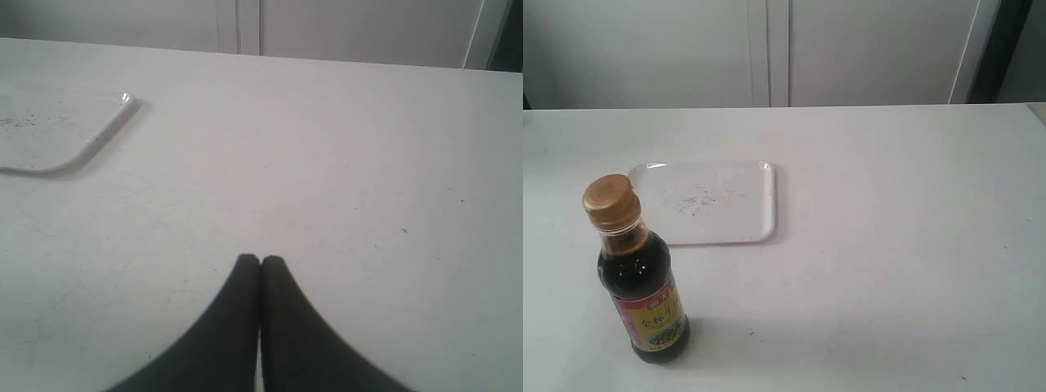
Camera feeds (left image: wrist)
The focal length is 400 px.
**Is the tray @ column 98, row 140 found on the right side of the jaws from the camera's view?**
no

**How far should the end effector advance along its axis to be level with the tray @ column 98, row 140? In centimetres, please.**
Something like 36.1 centimetres.

